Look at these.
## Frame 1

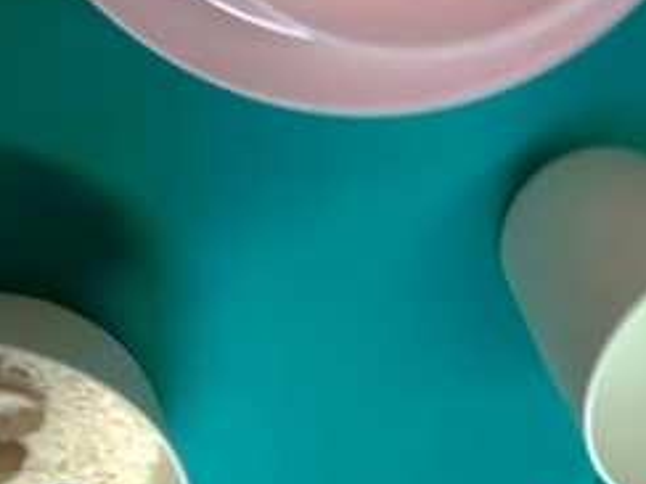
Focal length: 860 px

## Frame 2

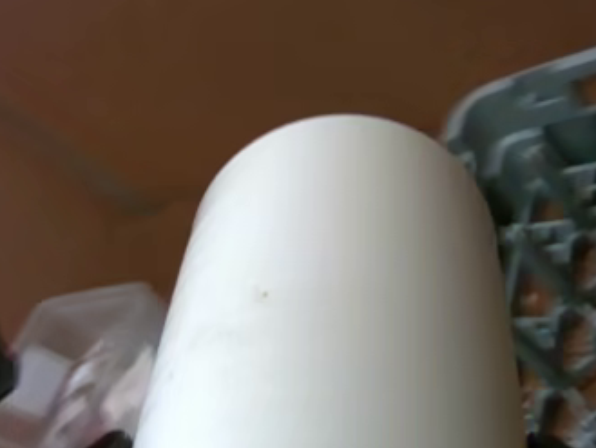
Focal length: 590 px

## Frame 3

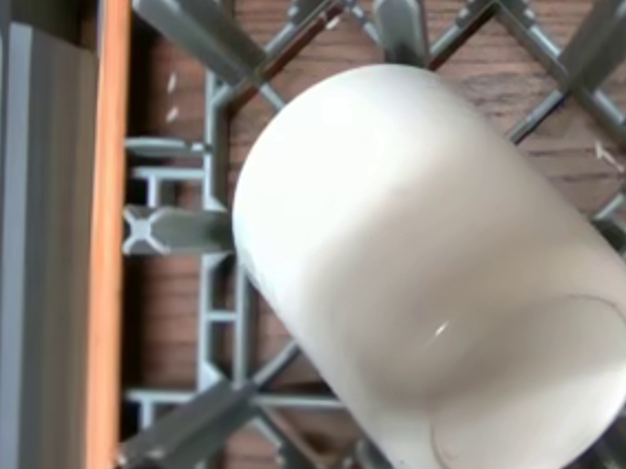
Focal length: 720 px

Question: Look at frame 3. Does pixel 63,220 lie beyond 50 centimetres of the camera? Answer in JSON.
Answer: {"result": false}

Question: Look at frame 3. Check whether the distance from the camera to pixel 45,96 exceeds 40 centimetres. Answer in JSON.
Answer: {"result": false}

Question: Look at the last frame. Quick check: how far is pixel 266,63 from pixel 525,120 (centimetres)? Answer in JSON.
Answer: {"result_cm": 8.6}

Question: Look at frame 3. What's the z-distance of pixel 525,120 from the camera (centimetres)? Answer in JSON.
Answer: {"result_cm": 22.8}

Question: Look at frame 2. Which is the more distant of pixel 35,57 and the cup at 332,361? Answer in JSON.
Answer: {"result": "pixel 35,57"}

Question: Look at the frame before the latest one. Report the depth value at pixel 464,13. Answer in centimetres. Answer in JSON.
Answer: {"result_cm": 43.4}

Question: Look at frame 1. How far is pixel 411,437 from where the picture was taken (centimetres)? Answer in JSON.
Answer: {"result_cm": 29.6}

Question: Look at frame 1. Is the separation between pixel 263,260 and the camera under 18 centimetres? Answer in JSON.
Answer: {"result": false}

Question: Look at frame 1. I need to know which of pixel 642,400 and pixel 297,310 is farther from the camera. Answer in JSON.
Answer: {"result": "pixel 297,310"}

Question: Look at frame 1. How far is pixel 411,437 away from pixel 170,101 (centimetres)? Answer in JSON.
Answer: {"result_cm": 14.2}

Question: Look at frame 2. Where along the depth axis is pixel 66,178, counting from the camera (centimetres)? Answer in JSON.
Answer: {"result_cm": 105.7}

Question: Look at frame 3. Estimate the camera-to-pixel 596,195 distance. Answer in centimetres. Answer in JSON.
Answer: {"result_cm": 22.5}

